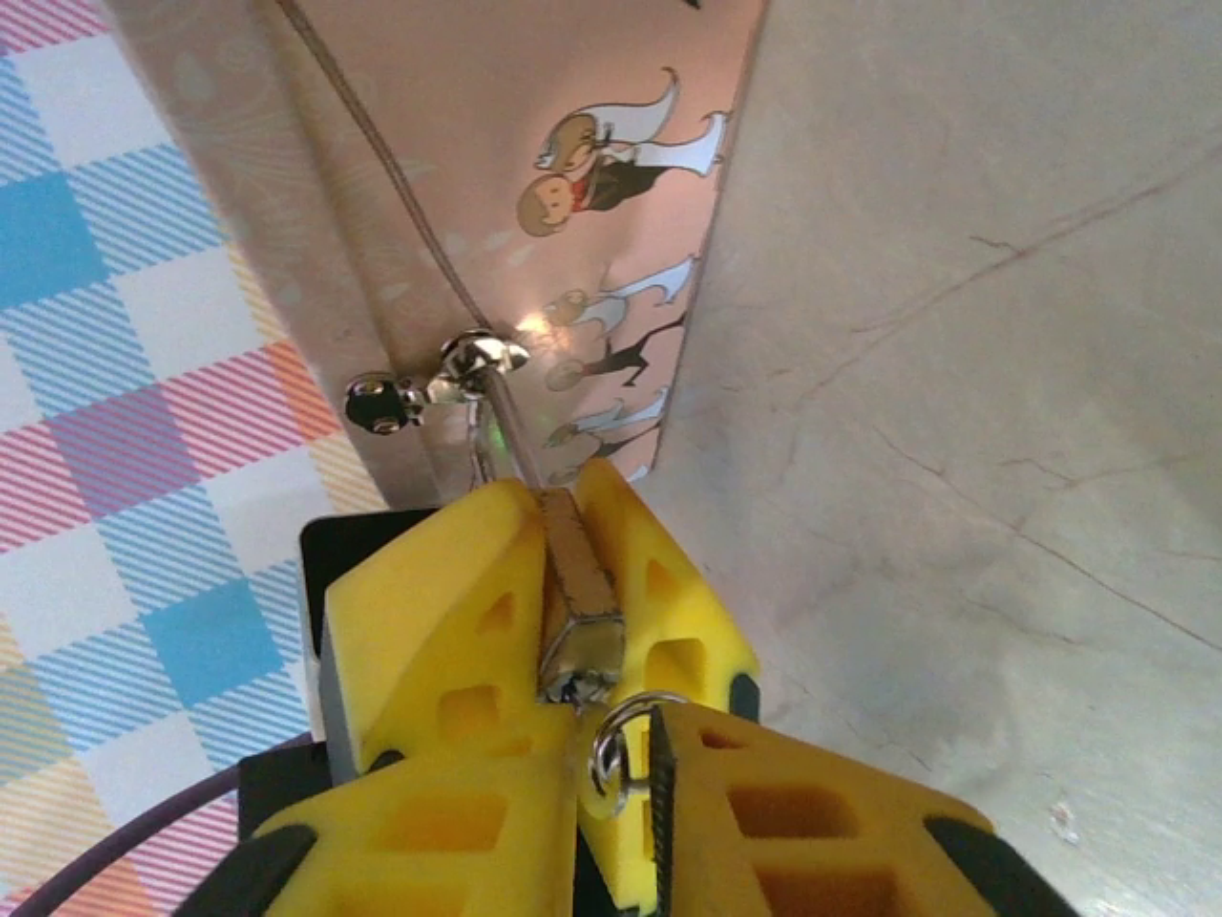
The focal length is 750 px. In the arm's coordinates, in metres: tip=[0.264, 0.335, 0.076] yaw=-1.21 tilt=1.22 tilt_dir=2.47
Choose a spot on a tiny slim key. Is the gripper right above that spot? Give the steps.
Tiny slim key: pixel (596, 770)
Where the gripper would land: (1026, 557)
Error right in the picture ~ -0.001 m
Error up in the picture ~ -0.011 m
Picture right, in the arm's axes = (cos(yaw), sin(yaw)) = (cos(-1.21), sin(-1.21)) = (0.353, -0.936)
Picture up, in the arm's axes = (-sin(yaw), cos(yaw)) = (0.936, 0.353)
Move = error right * picture right + error up * picture up = -0.001 * (0.353, -0.936) + (-0.011) * (0.936, 0.353) = (-0.011, -0.003) m
Target = tip + move = (0.264, 0.335) + (-0.011, -0.003) = (0.253, 0.332) m
Length of the move = sqrt((-0.011)**2 + (-0.003)**2) = 0.011 m
Lined up (within 0.02 m)? 0.011 < 0.02, so yes
